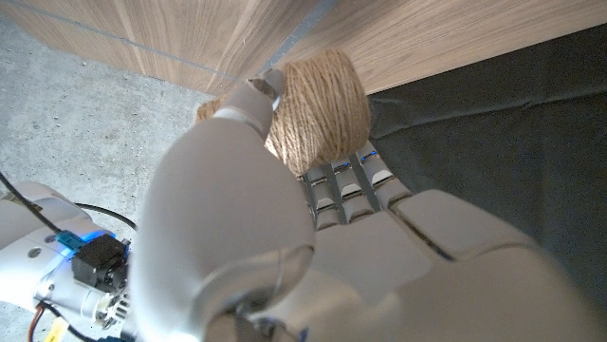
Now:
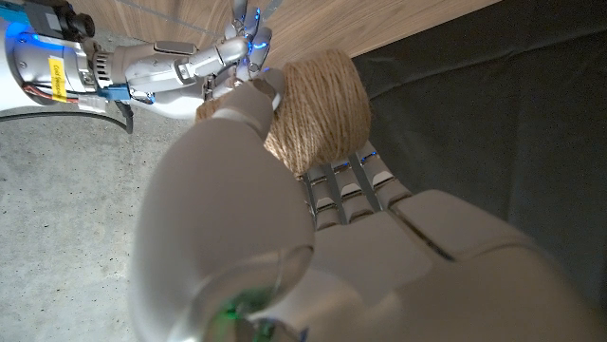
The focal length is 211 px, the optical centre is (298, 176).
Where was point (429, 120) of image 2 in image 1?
[441, 165]
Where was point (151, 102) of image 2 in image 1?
moved
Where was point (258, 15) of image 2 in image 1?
moved
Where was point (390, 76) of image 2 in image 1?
[398, 117]
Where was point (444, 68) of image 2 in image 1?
[455, 114]
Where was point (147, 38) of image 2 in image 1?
[161, 76]
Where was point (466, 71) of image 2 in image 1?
[479, 118]
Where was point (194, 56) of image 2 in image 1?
moved
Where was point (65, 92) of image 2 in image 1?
moved
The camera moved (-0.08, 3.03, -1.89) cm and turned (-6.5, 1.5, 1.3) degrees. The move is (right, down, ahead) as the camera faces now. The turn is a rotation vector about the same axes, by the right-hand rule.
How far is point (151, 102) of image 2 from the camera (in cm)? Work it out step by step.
In image 1: it moved, so can't triangulate
Estimated depth ~ 24.8 cm
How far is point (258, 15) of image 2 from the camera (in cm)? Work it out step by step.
In image 1: it moved, so can't triangulate
Estimated depth ~ 22.1 cm
